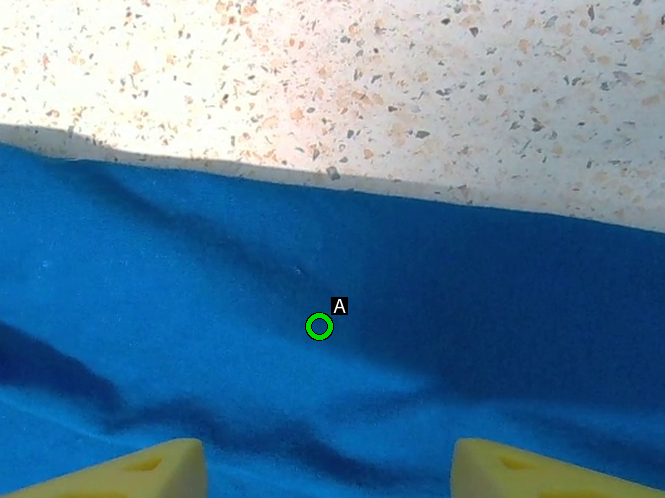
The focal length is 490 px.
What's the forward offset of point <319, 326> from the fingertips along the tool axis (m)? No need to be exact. 0.06 meters.
